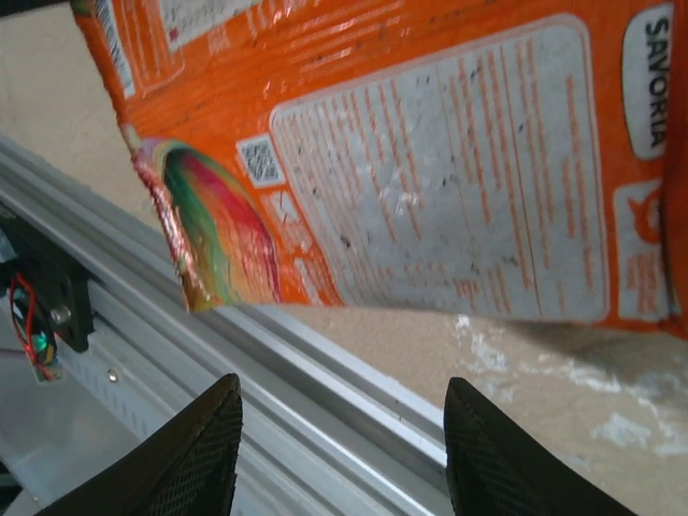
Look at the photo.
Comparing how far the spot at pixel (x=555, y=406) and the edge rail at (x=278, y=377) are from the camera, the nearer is the spot at pixel (x=555, y=406).
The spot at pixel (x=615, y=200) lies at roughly 2.9 inches from the camera.
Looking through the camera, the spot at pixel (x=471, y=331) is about 4.6 inches away.
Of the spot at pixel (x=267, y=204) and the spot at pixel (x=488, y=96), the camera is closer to the spot at pixel (x=488, y=96).
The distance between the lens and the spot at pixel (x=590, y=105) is 2.7 inches.
